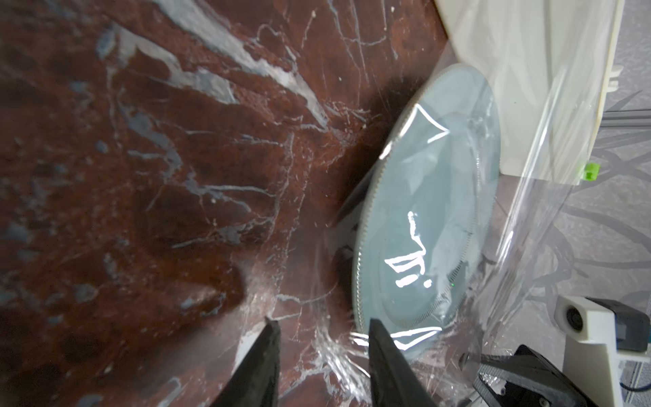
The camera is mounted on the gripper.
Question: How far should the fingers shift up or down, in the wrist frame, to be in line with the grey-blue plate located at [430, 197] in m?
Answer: up by 0.012 meters

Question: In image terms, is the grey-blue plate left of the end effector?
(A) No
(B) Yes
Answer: A

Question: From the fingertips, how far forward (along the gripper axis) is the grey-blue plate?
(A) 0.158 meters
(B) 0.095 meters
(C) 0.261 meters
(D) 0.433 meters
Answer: B

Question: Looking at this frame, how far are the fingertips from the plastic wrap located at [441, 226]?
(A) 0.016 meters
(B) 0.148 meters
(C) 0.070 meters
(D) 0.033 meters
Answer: B

